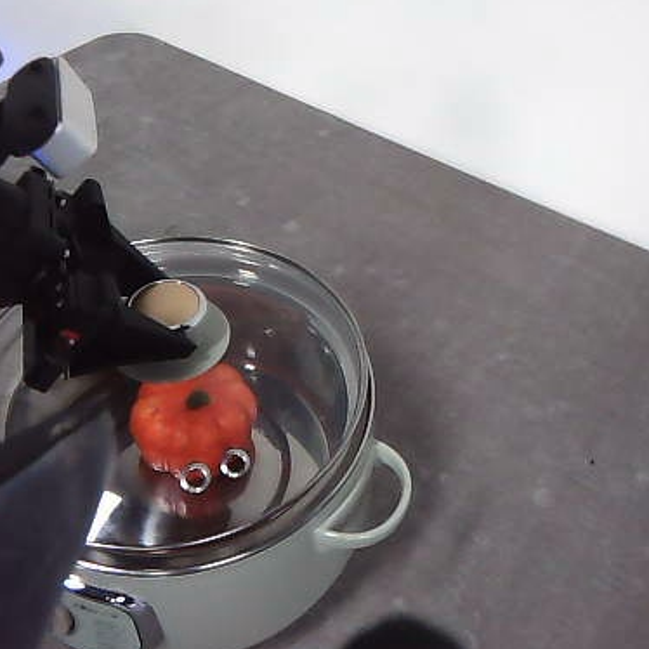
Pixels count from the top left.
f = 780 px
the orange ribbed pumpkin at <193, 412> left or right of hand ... left
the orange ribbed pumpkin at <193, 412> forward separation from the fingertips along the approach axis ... 32.5 cm
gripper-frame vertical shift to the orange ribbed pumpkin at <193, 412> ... down: 20.0 cm
